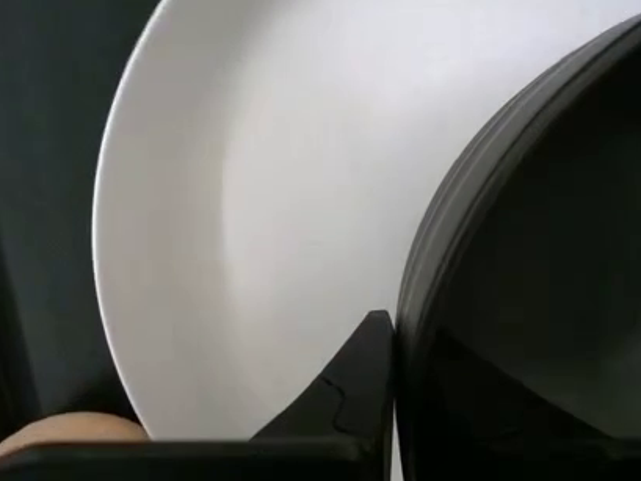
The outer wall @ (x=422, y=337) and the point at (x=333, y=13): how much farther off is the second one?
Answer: 9.4cm
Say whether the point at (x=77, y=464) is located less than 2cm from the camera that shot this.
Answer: nope
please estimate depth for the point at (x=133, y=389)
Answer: 18.4cm
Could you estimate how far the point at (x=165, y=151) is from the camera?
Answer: 17.5cm
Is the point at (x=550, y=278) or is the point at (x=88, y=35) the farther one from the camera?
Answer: the point at (x=88, y=35)
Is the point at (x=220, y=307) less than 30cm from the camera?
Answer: yep
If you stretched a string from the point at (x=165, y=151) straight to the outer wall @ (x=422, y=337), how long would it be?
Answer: 12.5cm
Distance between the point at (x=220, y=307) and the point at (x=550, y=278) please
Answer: 11.6cm
